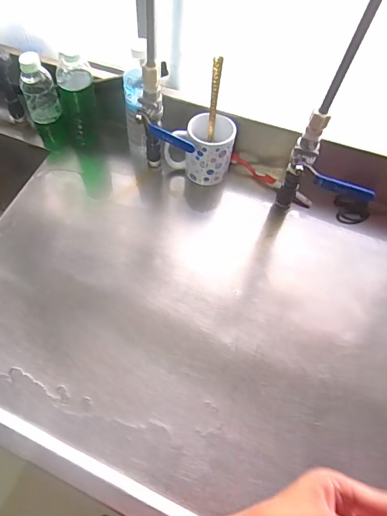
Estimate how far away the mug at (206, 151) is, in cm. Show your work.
Edge pixels: (163, 149), (233, 149)
True size: about 12.8 cm
Apparent size = 233 - 163 = 70 px
Focal length: about 390 px
Depth = focal length * true size / apparent size = 390 * 12.8 / 70 = 71.3 cm
